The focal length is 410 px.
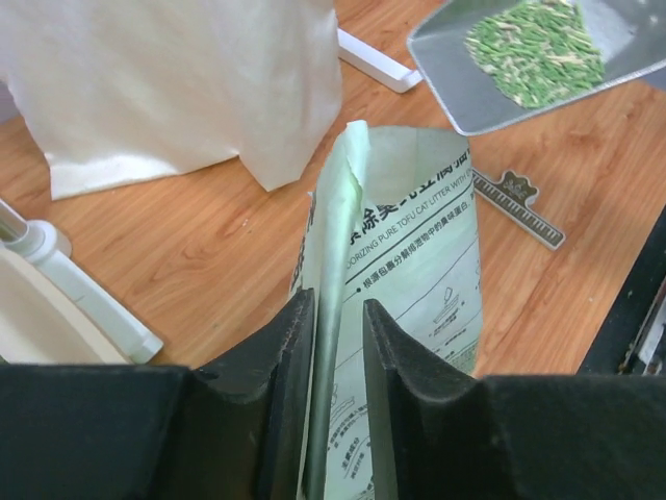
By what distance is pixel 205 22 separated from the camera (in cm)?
33.5

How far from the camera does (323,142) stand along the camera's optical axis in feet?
1.656

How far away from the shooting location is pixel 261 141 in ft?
1.220

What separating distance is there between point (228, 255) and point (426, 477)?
0.393 meters

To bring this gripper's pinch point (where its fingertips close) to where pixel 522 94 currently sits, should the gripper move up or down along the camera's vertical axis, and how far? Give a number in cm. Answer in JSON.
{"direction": "up", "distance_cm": 8.9}

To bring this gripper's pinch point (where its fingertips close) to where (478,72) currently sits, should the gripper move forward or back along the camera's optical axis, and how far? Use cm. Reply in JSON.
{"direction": "forward", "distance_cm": 3.2}

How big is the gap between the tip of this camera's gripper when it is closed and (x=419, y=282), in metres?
0.046

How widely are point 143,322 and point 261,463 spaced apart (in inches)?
14.63

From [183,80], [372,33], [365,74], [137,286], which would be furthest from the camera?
[372,33]

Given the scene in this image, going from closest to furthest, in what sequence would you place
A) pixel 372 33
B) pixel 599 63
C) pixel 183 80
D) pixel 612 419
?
pixel 612 419 → pixel 599 63 → pixel 183 80 → pixel 372 33

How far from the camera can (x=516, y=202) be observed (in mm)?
450

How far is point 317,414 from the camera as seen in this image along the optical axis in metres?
0.119

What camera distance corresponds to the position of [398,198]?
0.533 ft

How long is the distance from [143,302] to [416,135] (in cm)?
33.9

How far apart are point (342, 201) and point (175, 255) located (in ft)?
1.111

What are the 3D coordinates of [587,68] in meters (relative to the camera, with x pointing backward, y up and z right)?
(-0.182, 0.084, 0.113)

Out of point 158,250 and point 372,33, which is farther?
point 372,33

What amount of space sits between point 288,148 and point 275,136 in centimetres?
2.0

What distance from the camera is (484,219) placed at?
452 mm

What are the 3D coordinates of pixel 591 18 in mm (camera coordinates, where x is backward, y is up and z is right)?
(-192, 112, 120)

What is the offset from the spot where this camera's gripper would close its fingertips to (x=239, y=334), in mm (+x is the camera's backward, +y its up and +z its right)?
(-237, -59, -94)

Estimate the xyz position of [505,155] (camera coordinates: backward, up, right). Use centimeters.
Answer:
(-49.8, 12.1, 20.4)

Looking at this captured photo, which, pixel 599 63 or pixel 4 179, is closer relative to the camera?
pixel 599 63

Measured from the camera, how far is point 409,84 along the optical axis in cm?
53.1

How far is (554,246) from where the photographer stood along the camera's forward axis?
0.429 meters

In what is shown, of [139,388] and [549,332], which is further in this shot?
[549,332]

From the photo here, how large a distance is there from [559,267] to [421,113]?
25.8 cm
